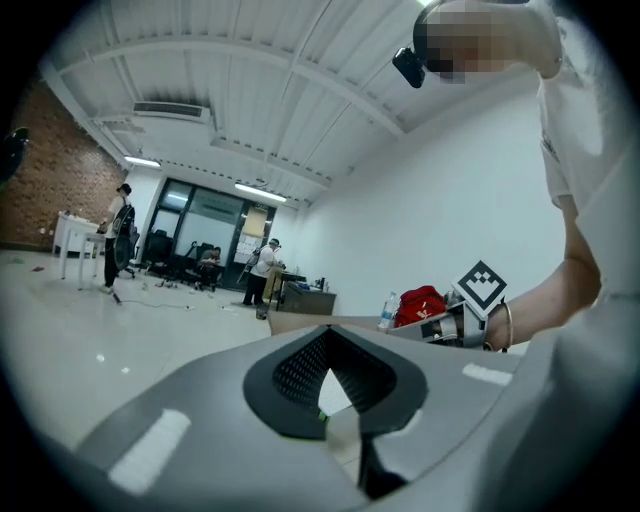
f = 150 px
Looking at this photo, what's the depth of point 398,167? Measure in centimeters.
roughly 144 centimeters
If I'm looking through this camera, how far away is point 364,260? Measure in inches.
roughly 64 inches
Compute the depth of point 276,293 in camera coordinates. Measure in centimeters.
roughly 306 centimeters
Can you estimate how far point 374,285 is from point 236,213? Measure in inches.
roughly 155 inches
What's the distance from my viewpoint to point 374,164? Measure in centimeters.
roughly 182 centimeters
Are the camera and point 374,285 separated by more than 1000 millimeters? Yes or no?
yes
